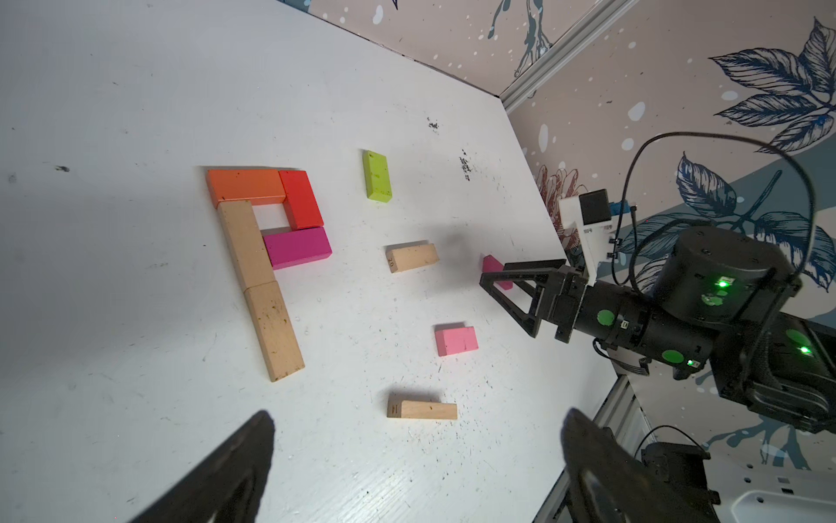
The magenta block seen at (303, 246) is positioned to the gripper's left.
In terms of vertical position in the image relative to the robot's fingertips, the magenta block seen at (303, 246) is further up.
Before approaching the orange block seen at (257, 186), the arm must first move 15.0 centimetres to the left and 1.8 centimetres up.
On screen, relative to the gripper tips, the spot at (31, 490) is lower.
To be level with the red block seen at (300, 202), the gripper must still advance 22.8 centimetres.
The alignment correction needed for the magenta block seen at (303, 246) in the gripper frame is 11.0 centimetres to the left and 3.3 centimetres down.
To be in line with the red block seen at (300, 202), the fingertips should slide 11.8 centimetres to the left.
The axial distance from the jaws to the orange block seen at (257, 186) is 21.2 centimetres.
